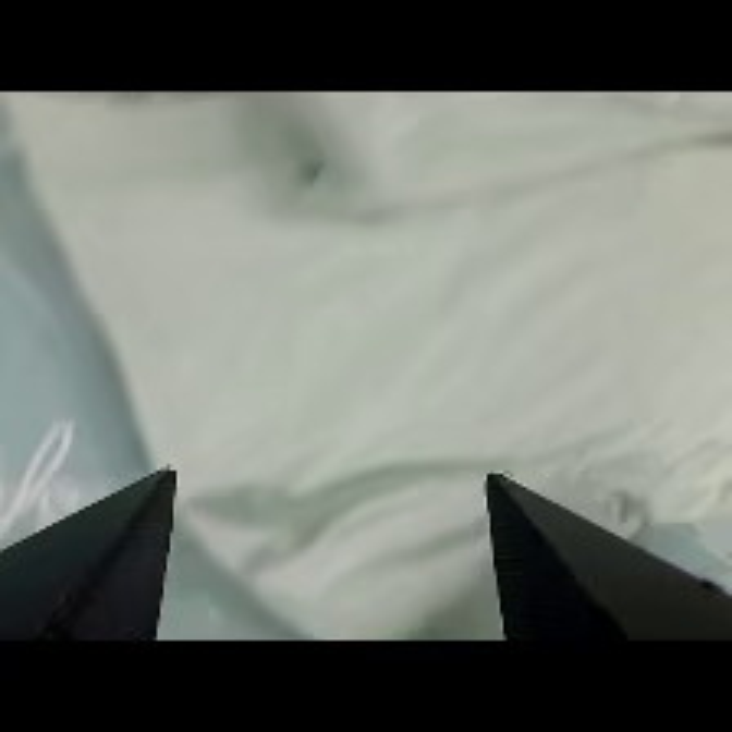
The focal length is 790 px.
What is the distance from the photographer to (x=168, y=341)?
0.775 ft

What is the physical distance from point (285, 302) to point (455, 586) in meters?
0.186

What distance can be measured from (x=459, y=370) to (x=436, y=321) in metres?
0.026

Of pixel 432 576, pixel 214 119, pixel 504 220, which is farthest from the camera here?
pixel 432 576

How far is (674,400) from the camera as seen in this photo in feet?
1.169

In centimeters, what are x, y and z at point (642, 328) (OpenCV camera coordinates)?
(12.3, -2.1, 32.0)

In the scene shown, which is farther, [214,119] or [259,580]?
[259,580]

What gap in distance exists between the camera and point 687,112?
10.59 inches

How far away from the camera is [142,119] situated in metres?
0.198

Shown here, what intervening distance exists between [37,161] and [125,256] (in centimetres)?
3.4

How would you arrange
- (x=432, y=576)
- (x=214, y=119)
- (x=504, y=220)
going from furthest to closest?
(x=432, y=576)
(x=504, y=220)
(x=214, y=119)

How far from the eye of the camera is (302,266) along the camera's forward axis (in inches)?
9.48

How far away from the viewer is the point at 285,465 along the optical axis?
283 millimetres

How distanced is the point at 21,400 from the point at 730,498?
366 mm

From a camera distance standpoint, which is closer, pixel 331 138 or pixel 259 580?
pixel 331 138

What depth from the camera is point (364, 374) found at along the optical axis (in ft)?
0.897

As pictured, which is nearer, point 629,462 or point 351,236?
point 351,236

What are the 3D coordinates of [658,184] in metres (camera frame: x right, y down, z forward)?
(0.114, -0.070, 0.281)

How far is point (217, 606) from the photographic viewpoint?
310mm

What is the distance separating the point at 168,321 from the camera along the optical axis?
0.763 ft

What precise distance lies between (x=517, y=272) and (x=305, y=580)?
0.150 m

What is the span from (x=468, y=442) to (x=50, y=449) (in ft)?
0.521

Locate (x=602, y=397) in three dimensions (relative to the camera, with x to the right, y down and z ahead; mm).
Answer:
(111, 8, 334)
